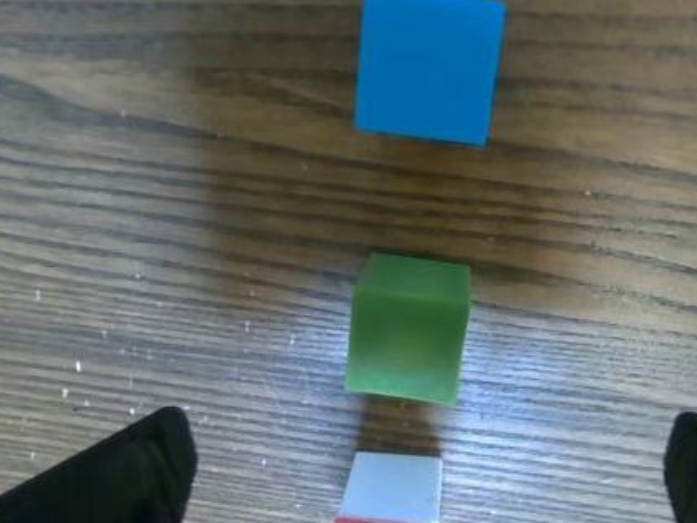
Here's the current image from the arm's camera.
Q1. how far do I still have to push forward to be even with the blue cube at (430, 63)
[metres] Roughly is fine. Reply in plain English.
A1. In the gripper's forward direction, the gap from the tips to the blue cube at (430, 63) measures 0.03 m.

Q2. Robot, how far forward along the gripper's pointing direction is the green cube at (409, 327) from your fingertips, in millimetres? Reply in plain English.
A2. Along the gripper's pointing direction, the green cube at (409, 327) lies ahead of the fingertips by 27 mm.

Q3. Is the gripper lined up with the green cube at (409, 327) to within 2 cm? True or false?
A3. True

